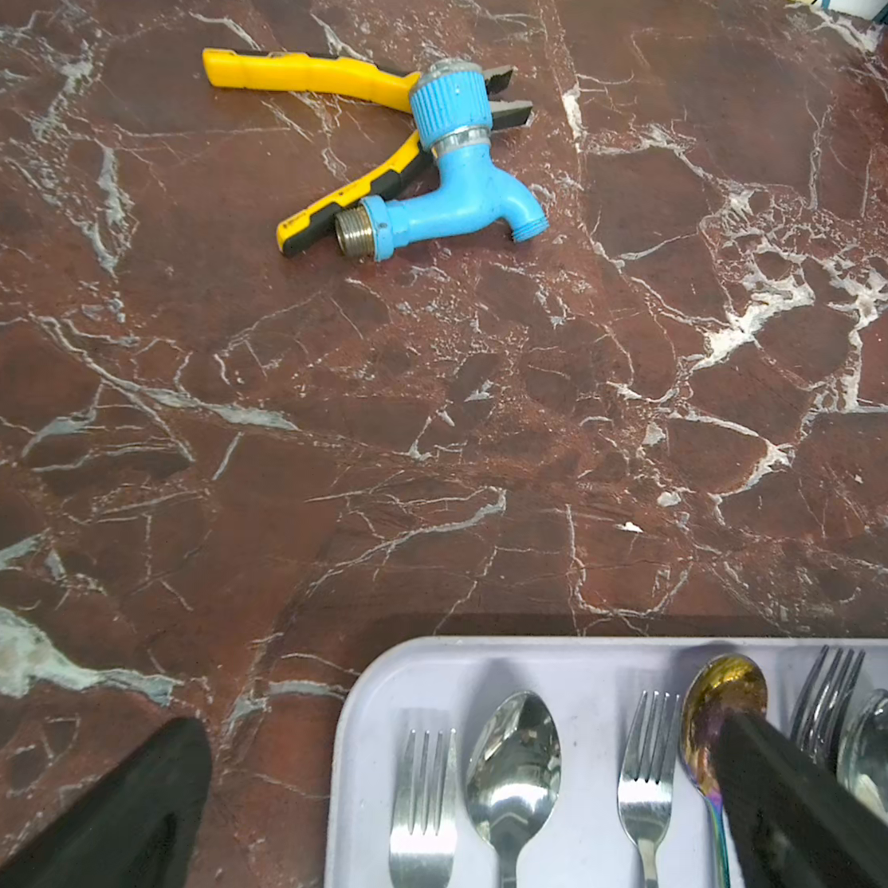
By how much, and which way, is the iridescent spoon at x=726, y=689 off to the side of the gripper? Use a full sentence.
Answer: To line the gripper up with the iridescent spoon at x=726, y=689, it needs to move 4.2 inches to the right.
Would a 1 inch advance of the TCP along its approach vector fall short of the iridescent spoon at x=726, y=689? (Y/N)
Answer: Y.
